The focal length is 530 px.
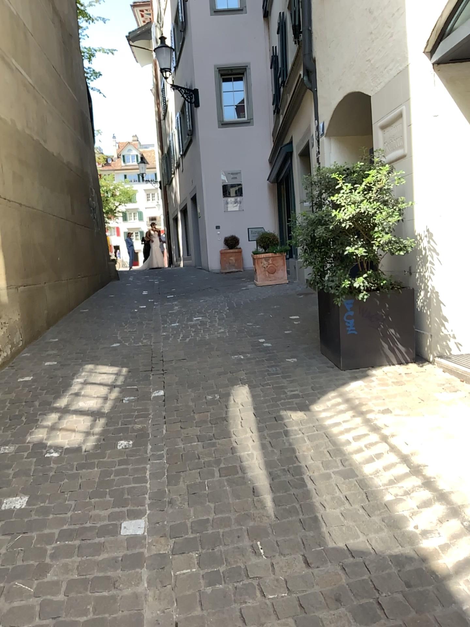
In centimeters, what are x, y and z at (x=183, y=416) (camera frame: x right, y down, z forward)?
(-35, 70, 352)

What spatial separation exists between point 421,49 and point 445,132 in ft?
2.18

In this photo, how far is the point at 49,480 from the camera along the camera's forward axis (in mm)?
2740

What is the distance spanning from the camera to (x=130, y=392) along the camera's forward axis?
13.3ft

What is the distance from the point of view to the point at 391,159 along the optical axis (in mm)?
4547

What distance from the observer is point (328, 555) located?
81.1 inches

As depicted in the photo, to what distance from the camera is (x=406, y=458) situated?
8.79ft

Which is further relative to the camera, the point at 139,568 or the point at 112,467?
the point at 112,467

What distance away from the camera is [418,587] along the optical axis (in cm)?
185

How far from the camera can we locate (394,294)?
13.5 feet

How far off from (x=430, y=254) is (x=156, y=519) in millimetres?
2867

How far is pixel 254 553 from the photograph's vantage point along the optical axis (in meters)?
2.12

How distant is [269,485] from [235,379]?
5.35 ft

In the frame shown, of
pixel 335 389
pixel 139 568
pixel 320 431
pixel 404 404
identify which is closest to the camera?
pixel 139 568

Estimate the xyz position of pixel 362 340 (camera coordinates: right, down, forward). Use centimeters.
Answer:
(99, 22, 411)

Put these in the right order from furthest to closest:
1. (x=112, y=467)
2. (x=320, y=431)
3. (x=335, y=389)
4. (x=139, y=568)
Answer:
(x=335, y=389)
(x=320, y=431)
(x=112, y=467)
(x=139, y=568)

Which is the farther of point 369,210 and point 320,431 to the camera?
point 369,210

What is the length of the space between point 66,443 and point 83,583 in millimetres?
1262

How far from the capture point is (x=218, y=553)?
2.14 metres

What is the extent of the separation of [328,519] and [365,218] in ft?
7.58

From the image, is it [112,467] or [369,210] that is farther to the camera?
[369,210]

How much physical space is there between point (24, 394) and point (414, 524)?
3012 mm

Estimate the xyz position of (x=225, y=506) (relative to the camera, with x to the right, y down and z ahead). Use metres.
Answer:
(-0.05, 0.91, 2.44)
